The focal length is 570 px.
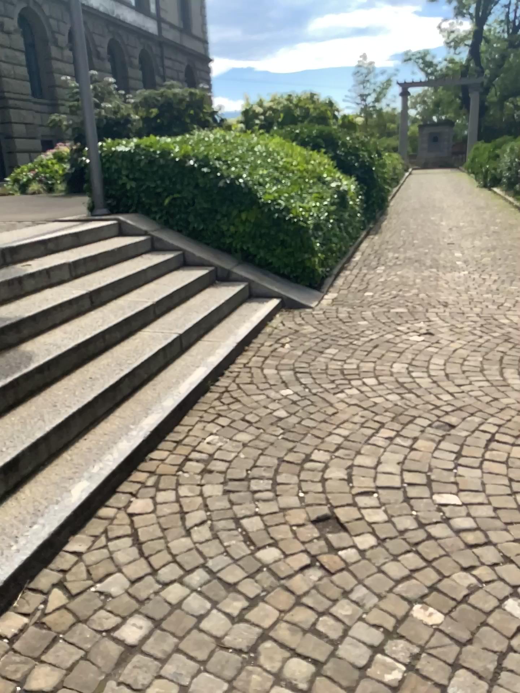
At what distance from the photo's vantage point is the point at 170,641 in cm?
178

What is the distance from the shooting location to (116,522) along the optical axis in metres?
2.34

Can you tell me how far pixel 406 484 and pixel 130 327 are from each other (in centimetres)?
225

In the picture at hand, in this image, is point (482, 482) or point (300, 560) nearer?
point (300, 560)

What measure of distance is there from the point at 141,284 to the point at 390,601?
347 cm

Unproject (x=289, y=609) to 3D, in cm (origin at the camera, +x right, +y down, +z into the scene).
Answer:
(10, 90, 189)

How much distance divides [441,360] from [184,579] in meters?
2.77

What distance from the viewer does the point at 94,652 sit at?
1.74 m

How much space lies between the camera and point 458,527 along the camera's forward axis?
7.48ft

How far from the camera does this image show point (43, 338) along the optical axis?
342 centimetres

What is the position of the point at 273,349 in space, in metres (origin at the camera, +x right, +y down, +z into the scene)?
(0.12, 0.08, 4.54)

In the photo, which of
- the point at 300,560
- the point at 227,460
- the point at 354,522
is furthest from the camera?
the point at 227,460

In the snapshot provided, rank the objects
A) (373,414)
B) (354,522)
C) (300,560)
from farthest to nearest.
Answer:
(373,414), (354,522), (300,560)

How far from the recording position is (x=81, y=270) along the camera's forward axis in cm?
452

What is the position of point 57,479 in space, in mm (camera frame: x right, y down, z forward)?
(-887, 616, 2490)

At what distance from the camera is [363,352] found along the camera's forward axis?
444 cm

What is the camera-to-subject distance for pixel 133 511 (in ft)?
7.93

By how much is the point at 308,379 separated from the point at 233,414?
2.48ft

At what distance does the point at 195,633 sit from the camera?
1806 mm

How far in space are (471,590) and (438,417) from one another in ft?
4.73

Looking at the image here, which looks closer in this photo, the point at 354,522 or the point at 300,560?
the point at 300,560

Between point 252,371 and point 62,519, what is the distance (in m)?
2.06
